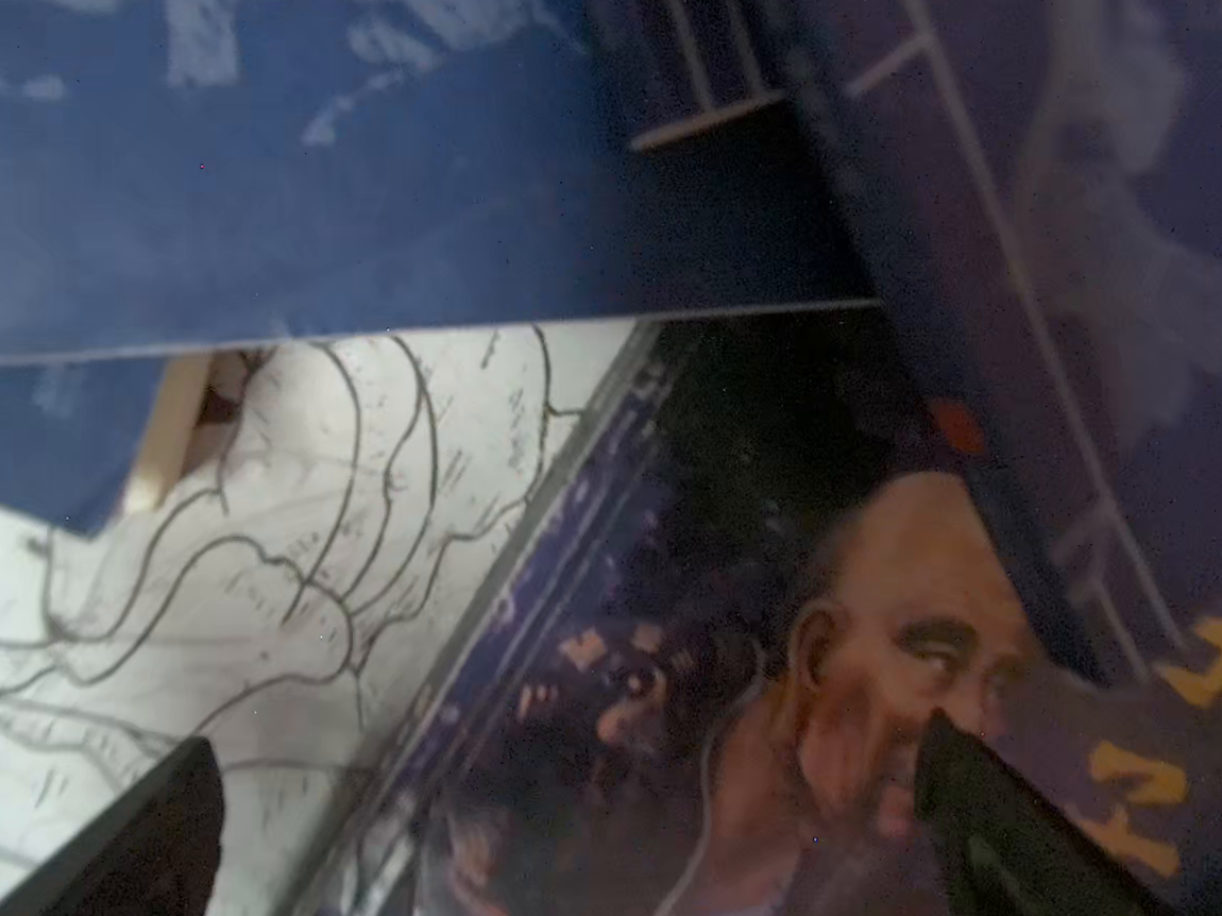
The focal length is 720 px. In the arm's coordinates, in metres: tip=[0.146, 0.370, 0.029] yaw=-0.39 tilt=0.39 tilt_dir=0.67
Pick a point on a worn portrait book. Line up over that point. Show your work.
Worn portrait book: at (1189, 17)
Going straight down, the gripper lands at: (555, 749)
Gap right in the image ~ 0.056 m
Gap up in the image ~ 0.085 m
Image right, in the arm's axes = (cos(yaw), sin(yaw)) = (cos(-0.39), sin(-0.39)) = (0.925, -0.380)
Image up, in the arm's axes = (-sin(yaw), cos(yaw)) = (0.380, 0.925)
Move = gap right * image right + gap up * image up = 0.056 * (0.925, -0.380) + 0.085 * (0.380, 0.925) = (0.084, 0.057) m
Target = tip + move = (0.146, 0.370) + (0.084, 0.057) = (0.230, 0.427) m
Distance to move = sqrt(0.084**2 + 0.057**2) = 0.102 m
Lined up before moving (within 0.02 m)? 0.102 >= 0.02, so no
